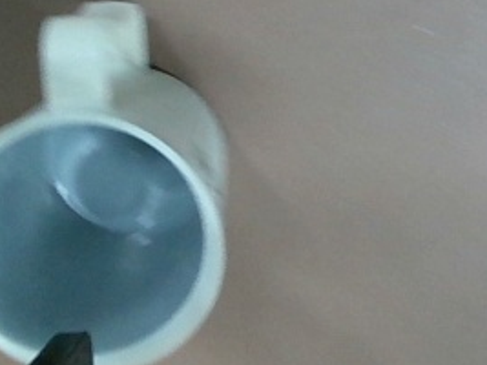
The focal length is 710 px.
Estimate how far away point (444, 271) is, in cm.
33.0
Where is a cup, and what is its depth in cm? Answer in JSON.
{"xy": [81, 216], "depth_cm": 29.3}
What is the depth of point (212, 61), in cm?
29.6
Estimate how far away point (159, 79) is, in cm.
29.1
